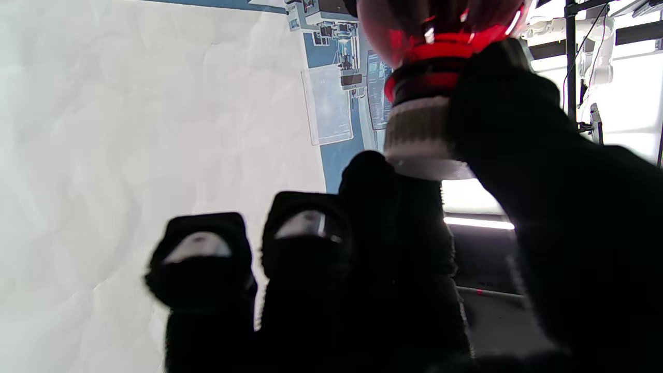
**Question:** Tell me the distance from the viewpoint to point [44, 281].
**Answer:** Point [44, 281] sits 15.1 inches from the camera.

**Question:** How far into the scene is point [89, 302], counting from the camera?
**Answer:** The depth of point [89, 302] is 16.8 inches.

**Question:** What's farther from the viewpoint: point [20, 269] or point [344, 32]?
**Answer:** Of point [20, 269] and point [344, 32], the one farther from the camera is point [344, 32].

